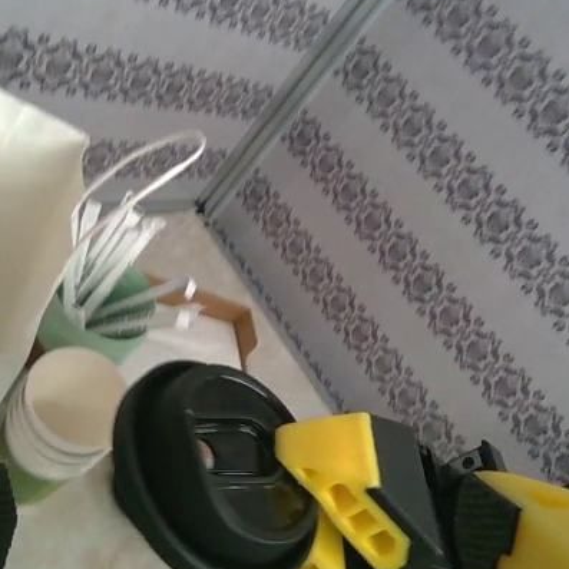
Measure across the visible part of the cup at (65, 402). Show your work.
Real span ≈ 14.1 cm
Opposite edges: (33, 501), (84, 348)
Apparent span = √((84 − 33)² + (501 − 348)²) = 161 px
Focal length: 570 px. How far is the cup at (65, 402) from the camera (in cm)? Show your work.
Depth = focal length × real span ÷ apparent span = 570 × 14.1 ÷ 161 = 49.9 cm
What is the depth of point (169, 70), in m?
0.722
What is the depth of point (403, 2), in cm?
77.4
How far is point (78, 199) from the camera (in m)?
0.392
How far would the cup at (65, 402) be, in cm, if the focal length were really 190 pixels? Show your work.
Depth = focal length × real span ÷ apparent span = 190 × 14.1 ÷ 161 = 16.6 cm
